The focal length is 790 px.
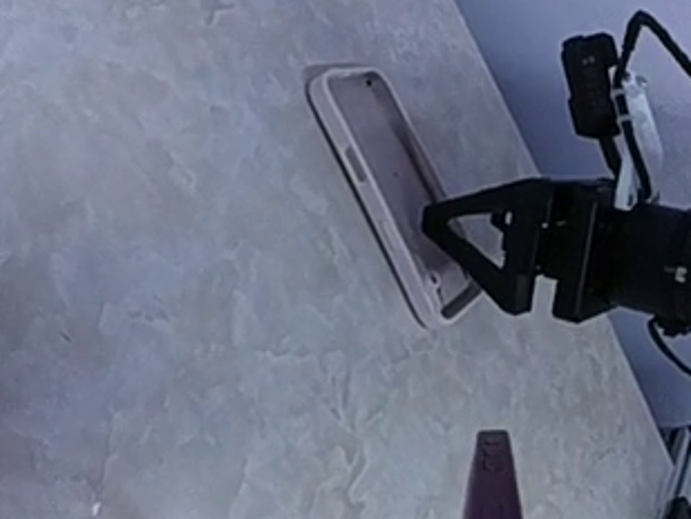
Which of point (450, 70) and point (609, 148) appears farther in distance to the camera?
point (450, 70)

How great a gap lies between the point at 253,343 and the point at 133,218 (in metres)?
0.070

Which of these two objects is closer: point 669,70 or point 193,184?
point 193,184

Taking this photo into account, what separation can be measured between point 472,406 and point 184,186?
20.2cm

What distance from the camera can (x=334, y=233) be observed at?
0.390 m

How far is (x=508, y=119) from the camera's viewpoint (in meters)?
0.632

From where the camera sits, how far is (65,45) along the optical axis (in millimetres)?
296

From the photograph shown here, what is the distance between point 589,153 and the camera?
2.256ft

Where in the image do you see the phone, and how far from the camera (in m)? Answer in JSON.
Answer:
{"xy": [379, 171], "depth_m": 0.444}

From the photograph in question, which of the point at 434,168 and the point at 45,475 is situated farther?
the point at 434,168

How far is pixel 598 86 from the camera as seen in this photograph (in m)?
0.376

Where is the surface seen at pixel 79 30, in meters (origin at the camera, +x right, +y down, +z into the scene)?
(-0.111, -0.093, 0.305)

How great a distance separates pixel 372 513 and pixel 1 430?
17.1cm

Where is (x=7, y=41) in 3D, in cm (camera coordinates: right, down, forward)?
(-12.9, -8.2, 27.4)

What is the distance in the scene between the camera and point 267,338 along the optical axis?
0.326 meters

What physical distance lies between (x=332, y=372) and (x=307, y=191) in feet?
0.301

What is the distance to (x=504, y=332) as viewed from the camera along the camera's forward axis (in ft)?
1.600

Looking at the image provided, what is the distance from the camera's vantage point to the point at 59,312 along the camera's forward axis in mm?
254
